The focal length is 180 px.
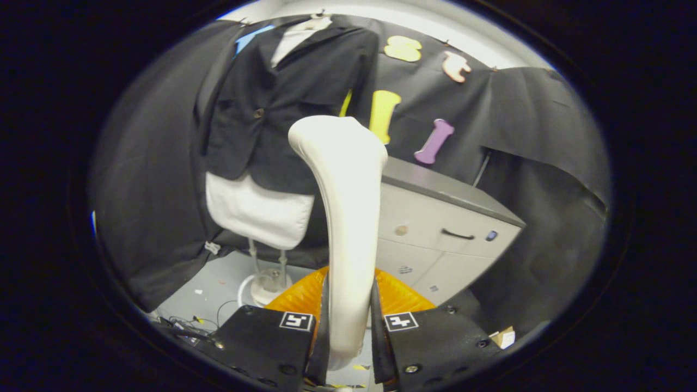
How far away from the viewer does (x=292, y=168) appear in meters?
0.351

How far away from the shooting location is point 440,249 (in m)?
0.380

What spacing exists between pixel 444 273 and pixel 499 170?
2.531 feet

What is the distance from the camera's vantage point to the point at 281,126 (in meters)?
0.325

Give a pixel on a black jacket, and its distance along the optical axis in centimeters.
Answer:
[283,103], 30.9 centimeters

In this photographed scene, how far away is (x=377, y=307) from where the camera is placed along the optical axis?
8.2 cm

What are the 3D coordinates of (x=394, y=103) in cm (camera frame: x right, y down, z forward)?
(19.2, -51.4, 69.1)

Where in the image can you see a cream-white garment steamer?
(344, 218)

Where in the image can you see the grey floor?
[218, 283]

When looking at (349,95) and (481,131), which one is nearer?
(349,95)

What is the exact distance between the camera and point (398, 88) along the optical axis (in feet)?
2.157

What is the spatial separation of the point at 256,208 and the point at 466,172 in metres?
1.031

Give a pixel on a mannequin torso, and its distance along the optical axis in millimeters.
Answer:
(256, 209), 367 millimeters

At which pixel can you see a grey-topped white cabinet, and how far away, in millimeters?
(441,228), 353 millimeters

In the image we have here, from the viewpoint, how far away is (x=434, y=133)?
0.787m

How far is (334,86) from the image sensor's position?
1.030ft

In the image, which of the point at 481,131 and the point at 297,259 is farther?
the point at 297,259

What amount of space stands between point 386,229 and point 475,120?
3.074 ft

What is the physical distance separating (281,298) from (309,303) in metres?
0.017

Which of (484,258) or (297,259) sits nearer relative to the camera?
(484,258)

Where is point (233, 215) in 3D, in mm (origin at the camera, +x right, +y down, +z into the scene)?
(-305, 49, 367)

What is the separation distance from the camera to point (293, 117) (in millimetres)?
326
